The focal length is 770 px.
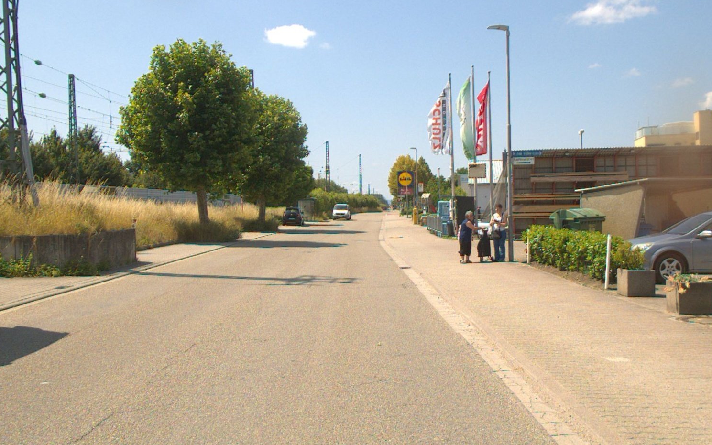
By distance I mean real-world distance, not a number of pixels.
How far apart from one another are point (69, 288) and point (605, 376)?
1107cm

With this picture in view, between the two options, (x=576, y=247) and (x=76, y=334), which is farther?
(x=576, y=247)

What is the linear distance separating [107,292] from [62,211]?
4332mm

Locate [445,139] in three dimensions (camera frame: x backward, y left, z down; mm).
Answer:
(-40066, -4640, -4121)

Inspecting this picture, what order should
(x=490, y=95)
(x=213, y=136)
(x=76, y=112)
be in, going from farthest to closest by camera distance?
1. (x=76, y=112)
2. (x=490, y=95)
3. (x=213, y=136)

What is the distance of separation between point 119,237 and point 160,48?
1732 cm

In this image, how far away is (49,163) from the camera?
69422 millimetres

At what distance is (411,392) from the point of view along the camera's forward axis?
258 inches

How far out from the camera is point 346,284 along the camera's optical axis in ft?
53.5

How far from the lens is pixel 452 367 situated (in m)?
7.66

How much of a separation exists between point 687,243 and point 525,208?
3872 cm

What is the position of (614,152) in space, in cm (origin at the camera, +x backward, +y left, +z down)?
(-5333, -1787, -459)

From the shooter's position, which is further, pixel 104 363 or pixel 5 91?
pixel 5 91

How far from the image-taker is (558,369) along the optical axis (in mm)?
7309

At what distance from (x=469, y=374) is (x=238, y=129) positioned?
96.1 ft

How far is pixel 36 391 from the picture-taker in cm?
665

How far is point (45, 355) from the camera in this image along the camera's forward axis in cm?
827

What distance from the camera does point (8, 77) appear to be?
19876 millimetres

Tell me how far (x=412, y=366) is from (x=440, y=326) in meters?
2.72

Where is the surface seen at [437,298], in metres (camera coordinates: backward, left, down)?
(-13.74, -1.45, 1.30)

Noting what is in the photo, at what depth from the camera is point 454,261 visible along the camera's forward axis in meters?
22.9

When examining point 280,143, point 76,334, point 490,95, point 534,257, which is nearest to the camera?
point 76,334
